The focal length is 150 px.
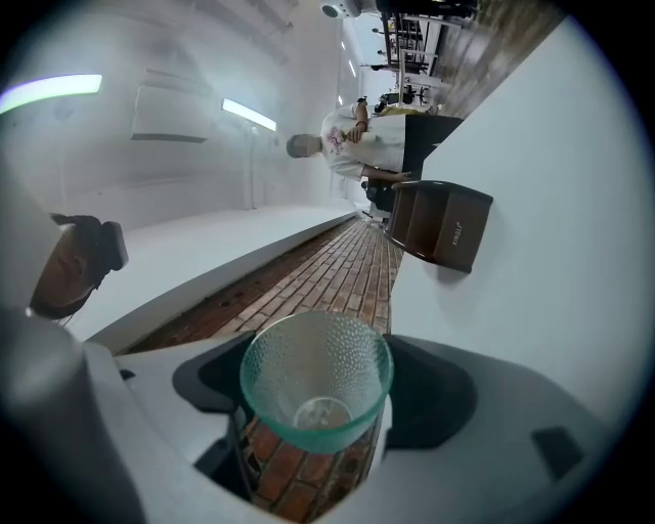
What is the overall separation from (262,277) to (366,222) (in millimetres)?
1937

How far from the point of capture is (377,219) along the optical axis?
219.2 cm

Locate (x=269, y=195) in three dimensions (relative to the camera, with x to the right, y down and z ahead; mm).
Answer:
(-944, -1238, 2699)

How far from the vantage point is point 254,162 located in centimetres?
198.9

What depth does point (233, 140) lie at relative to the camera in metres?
1.675

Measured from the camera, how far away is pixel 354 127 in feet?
2.453

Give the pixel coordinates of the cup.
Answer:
(317, 381)

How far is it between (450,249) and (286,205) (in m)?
2.948

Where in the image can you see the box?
(439, 225)

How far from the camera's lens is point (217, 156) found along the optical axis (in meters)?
1.596

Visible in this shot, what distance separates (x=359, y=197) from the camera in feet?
12.532

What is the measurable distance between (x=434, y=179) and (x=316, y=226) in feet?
3.540

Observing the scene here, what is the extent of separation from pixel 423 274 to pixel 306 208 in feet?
7.969

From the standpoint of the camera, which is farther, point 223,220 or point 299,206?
point 299,206

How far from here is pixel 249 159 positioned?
188.5cm

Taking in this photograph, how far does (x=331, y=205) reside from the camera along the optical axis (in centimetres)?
321.0

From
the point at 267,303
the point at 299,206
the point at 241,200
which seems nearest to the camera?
the point at 267,303

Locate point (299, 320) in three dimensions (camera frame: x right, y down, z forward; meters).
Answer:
(-0.013, 0.037, 0.092)

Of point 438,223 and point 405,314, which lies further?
point 405,314
